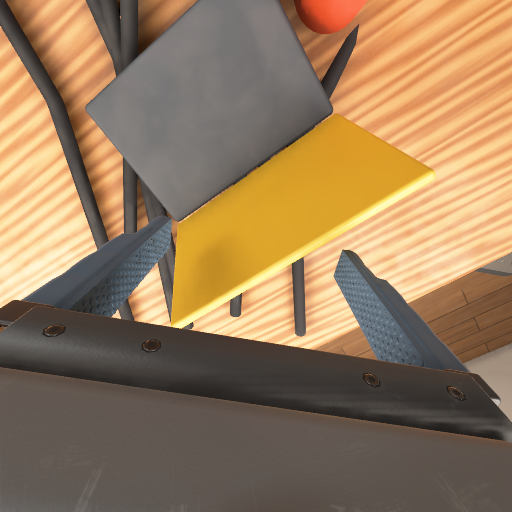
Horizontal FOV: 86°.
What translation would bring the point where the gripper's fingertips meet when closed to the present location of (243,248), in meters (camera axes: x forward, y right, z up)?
(0.000, -0.009, 0.000)

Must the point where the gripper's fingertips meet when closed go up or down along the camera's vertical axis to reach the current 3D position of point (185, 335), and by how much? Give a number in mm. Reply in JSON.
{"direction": "down", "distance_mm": 28}

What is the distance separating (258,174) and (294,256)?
125mm

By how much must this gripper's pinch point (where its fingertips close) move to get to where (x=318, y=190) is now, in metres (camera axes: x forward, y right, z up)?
(-0.008, 0.046, 0.042)

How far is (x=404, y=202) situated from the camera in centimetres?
32.9

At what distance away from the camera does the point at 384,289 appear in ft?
0.498

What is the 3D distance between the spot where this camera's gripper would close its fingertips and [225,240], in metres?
0.034

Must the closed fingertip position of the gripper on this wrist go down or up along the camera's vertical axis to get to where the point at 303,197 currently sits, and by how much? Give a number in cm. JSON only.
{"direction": "up", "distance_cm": 3.8}

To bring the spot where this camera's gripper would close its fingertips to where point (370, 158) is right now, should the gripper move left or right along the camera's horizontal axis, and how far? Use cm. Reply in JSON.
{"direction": "right", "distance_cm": 8.0}

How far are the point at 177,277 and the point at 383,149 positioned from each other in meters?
0.187

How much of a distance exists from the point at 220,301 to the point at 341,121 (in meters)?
0.189

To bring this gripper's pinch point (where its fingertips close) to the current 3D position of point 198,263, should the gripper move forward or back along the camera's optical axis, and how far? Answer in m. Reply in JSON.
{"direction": "forward", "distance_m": 0.022}

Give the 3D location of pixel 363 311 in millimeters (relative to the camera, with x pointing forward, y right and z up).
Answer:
(156, 61, -32)

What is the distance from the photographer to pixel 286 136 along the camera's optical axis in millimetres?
267

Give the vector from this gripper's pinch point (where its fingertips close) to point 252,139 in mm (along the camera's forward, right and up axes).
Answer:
(61, -3, 109)

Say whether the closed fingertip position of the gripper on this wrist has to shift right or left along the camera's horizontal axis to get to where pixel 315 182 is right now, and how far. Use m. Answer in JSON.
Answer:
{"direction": "right", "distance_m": 0.046}

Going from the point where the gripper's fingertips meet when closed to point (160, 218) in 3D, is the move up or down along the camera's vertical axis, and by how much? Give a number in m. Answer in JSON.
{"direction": "up", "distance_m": 0.020}

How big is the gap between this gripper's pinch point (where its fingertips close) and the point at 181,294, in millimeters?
70

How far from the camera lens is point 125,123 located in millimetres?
265

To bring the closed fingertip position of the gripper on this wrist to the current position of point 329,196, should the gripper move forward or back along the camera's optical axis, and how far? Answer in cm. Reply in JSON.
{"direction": "back", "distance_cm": 1.9}
